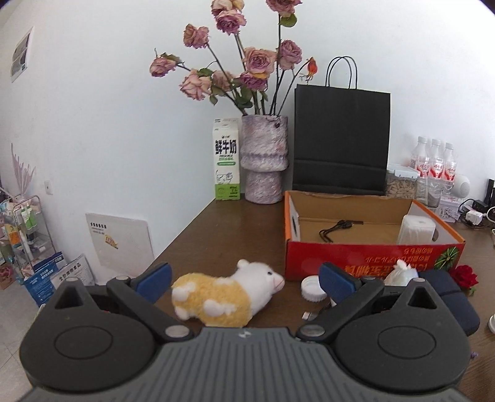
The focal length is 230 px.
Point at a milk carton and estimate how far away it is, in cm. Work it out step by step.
Pixel: (225, 130)
Edge pixels: (225, 118), (227, 199)
Size in the image = √((227 - 225)² + (199 - 118)²) = 81 px
Real size ≈ 23.3 cm
Depth = focal length · real size / size in the image = 230 · 23.3 / 81 = 66.2 cm
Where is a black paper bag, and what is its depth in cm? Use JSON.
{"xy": [342, 127], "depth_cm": 52.7}
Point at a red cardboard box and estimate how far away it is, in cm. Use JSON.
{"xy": [367, 249], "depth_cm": 28.7}
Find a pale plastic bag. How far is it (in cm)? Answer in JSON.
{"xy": [402, 272], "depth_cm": 23.3}
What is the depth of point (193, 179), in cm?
78.8
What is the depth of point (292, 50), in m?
0.421
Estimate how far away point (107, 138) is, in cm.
81.4
